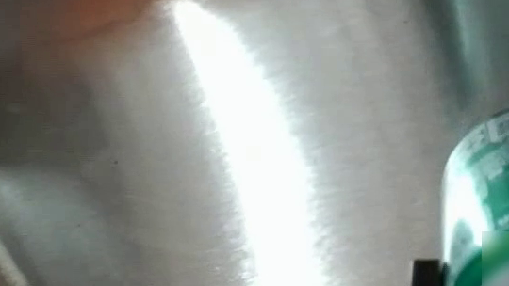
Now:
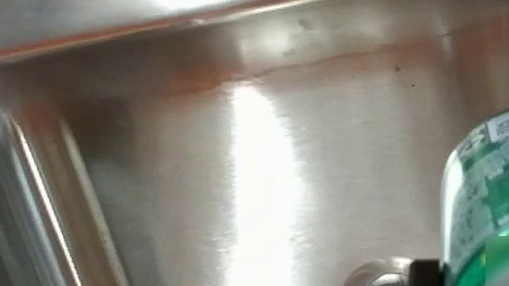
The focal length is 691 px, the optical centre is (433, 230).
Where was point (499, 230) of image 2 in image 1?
moved
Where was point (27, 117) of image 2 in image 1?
out of view
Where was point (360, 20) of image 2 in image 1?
out of view
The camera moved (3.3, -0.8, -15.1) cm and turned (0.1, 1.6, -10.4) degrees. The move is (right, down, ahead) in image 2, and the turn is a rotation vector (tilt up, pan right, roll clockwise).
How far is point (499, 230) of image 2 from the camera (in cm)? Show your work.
In image 1: it moved, so can't triangulate
Depth by eye ≈ 14.2 cm
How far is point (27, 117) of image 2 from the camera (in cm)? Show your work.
In image 1: out of view, so can't triangulate
Depth by eye ≈ 36.1 cm
